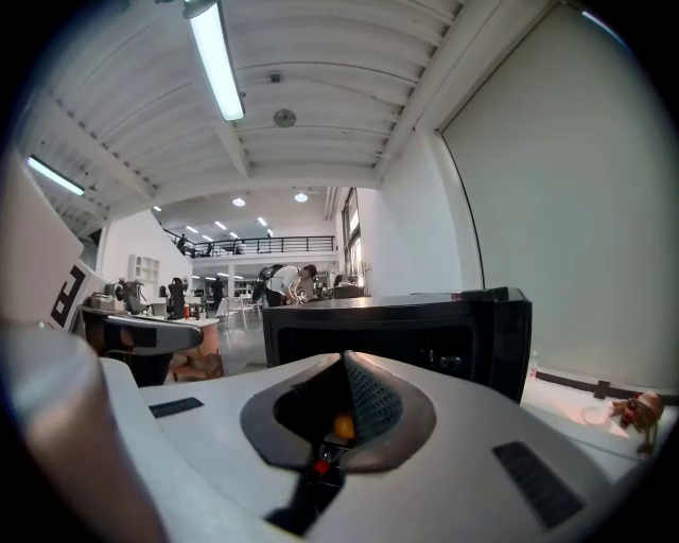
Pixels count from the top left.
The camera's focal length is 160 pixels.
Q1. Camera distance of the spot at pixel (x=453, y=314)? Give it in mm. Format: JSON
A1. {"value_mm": 198}

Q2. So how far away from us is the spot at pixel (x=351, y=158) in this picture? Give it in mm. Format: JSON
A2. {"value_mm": 2188}

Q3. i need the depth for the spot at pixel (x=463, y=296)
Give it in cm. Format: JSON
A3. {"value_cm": 19.9}

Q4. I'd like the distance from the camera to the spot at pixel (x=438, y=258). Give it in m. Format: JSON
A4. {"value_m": 1.335}

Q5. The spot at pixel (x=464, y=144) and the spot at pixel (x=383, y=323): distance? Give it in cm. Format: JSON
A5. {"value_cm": 184.7}

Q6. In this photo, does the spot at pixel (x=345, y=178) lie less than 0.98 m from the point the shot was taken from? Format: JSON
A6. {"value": false}

